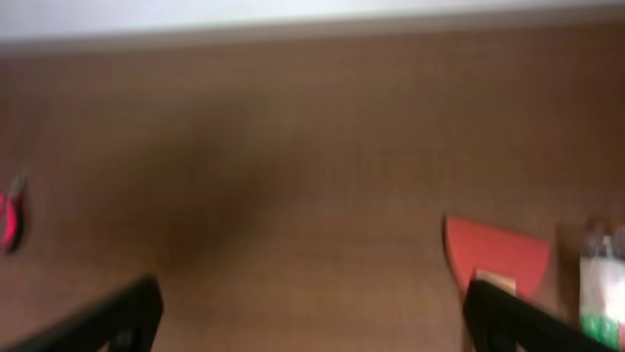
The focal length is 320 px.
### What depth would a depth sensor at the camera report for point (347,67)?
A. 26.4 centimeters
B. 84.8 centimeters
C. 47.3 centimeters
C

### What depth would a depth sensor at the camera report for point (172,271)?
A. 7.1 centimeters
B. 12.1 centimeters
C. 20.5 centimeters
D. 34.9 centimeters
D

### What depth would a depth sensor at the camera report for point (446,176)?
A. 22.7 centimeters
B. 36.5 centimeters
B

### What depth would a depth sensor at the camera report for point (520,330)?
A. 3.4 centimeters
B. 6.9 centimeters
B

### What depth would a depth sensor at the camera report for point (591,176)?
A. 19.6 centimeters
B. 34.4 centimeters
B

